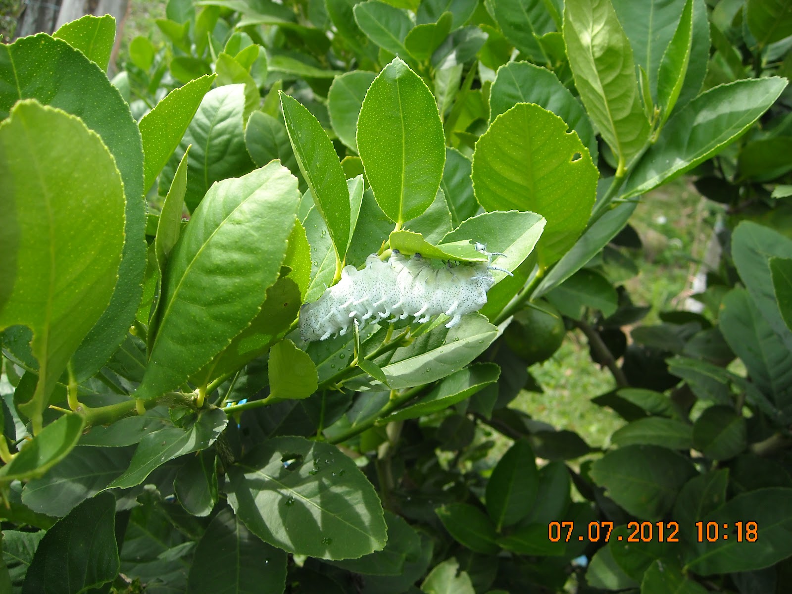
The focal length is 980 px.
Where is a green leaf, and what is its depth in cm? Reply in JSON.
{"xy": [223, 265], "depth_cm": 34.1}
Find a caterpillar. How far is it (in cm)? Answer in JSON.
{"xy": [398, 294], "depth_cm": 37.8}
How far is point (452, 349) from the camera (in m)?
0.421
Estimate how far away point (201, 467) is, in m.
0.438
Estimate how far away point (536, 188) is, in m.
0.419
